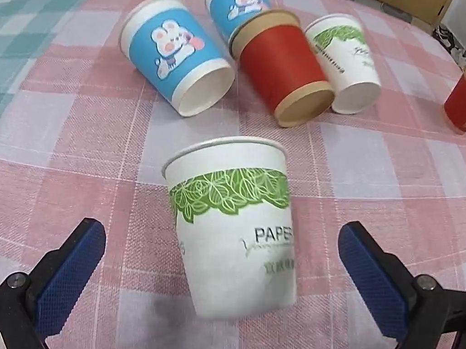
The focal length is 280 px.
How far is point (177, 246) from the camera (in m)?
0.17
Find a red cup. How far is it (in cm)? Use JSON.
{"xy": [270, 47], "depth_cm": 21.6}
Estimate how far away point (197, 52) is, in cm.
19.4
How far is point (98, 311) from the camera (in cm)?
13.5
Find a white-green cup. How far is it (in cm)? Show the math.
Location: (227, 186)
Opposite edges: (177, 239), (290, 214)
Apparent size = √((290 − 177)² + (239 − 214)²) = 116 px
Physical size ≈ 5.7 cm
Distance from the camera = focal length × physical size / apparent size = 280 × 5.7 / 116 = 13.8 cm
